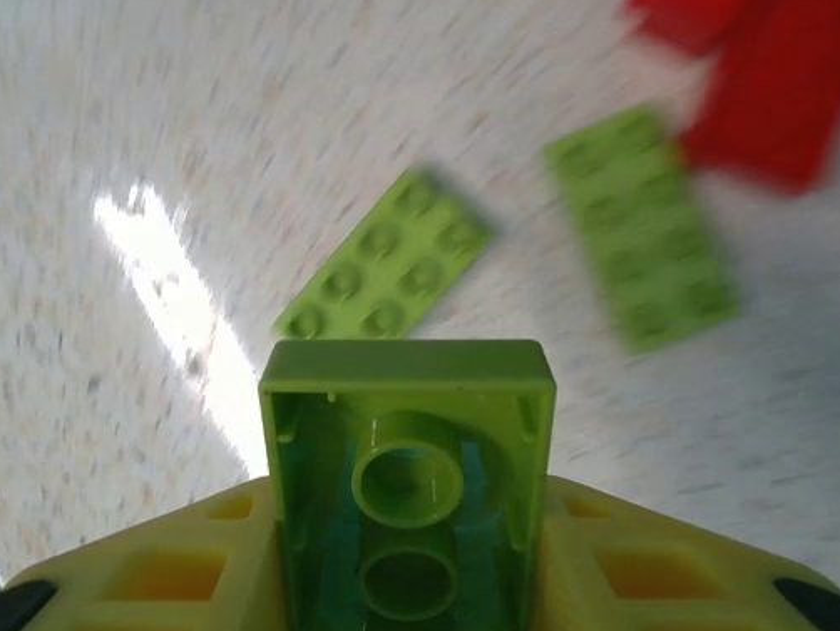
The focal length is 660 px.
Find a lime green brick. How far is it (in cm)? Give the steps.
Position in the image: (420, 236)
Opposite edges: (343, 243), (424, 313)
Size in the image = √((424 − 343)² + (313 − 243)²) = 107 px
Real size ≈ 3.1 cm
Depth = focal length × real size / size in the image = 660 × 3.1 / 107 = 19.1 cm
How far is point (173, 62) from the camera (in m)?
0.208
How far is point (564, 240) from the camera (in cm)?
19.0
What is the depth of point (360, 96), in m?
0.199
